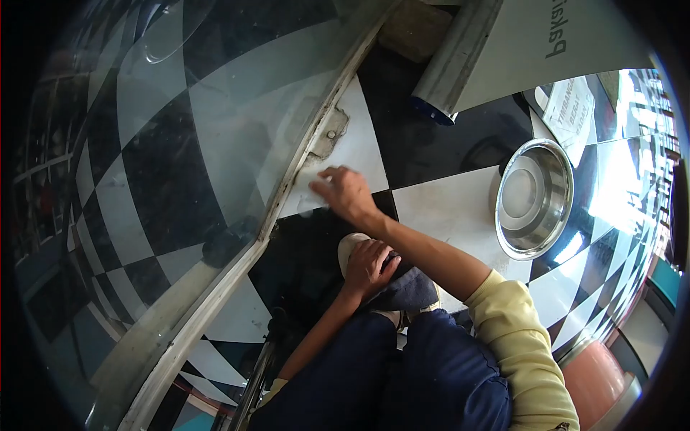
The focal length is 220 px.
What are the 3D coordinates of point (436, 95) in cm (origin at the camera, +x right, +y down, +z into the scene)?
(14.3, -19.4, 30.2)

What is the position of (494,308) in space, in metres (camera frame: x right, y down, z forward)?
(0.180, 0.115, 0.213)

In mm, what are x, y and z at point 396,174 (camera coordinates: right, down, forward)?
(97, -81, 435)

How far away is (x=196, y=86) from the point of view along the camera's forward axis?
37.5 centimetres

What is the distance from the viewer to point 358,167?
0.430m

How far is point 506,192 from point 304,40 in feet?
1.808

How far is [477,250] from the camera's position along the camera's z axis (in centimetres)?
47.3

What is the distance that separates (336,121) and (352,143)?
0.178ft

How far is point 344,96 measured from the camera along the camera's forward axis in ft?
1.269

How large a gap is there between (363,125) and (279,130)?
0.159 m

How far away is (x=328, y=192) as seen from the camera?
0.353m

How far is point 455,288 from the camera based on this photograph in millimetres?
275

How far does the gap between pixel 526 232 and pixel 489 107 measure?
31.8 cm

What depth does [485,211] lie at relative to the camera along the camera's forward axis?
0.442m

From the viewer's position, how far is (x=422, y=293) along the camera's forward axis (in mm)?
389

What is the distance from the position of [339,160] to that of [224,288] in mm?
314

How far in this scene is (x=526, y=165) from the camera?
1.290ft
